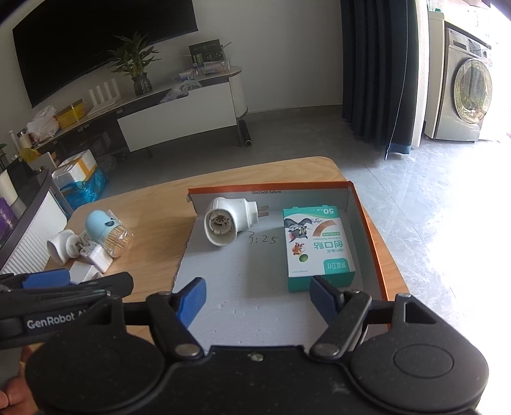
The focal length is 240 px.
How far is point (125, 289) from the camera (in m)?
0.147
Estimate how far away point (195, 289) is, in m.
0.115
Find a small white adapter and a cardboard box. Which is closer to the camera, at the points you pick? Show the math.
Small white adapter: at (227, 216), depth ≈ 27.9 cm
Cardboard box: at (316, 242), depth ≈ 24.8 cm
Comparison: 24.8 < 27.9
Closer: cardboard box
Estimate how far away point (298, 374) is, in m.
0.048
